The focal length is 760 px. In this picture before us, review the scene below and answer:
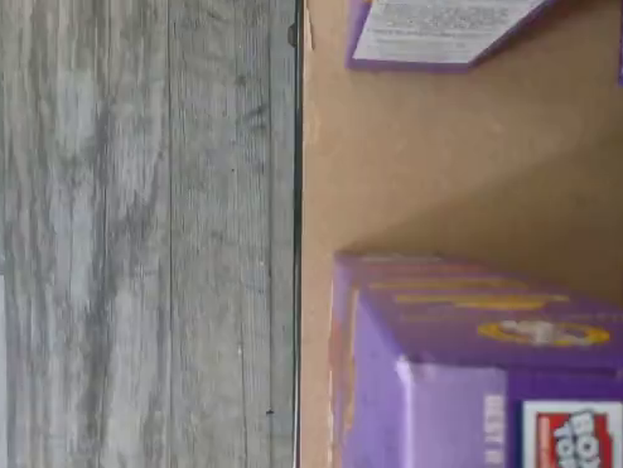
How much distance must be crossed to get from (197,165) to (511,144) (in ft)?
0.49

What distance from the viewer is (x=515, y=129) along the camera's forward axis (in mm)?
290

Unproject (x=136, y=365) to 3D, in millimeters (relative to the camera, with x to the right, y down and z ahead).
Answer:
(-82, 62, 363)

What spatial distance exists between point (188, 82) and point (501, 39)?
0.17 m

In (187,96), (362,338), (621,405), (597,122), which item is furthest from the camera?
(187,96)

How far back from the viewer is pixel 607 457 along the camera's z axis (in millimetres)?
93

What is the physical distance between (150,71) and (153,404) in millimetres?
156

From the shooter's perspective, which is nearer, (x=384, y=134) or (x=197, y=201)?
(x=384, y=134)

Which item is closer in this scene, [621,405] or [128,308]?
[621,405]

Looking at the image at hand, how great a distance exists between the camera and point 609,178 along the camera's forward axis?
0.29m

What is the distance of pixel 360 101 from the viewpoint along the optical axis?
0.29 metres

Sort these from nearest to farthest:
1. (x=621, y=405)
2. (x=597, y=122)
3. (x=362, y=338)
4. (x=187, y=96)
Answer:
(x=621, y=405), (x=362, y=338), (x=597, y=122), (x=187, y=96)

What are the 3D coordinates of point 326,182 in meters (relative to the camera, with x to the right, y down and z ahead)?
(0.006, -0.020, 0.293)

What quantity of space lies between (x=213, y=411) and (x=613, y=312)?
0.26m

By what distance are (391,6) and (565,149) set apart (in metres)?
0.13

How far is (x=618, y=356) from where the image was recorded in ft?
0.32

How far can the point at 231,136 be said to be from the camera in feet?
1.18

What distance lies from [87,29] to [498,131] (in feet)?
0.64

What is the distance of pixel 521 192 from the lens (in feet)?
0.96

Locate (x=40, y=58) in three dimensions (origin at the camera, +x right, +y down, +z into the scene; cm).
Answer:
(-12.4, -8.1, 35.6)

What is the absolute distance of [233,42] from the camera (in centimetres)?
35.7

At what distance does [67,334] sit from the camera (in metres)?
0.36

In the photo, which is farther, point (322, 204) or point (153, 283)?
point (153, 283)
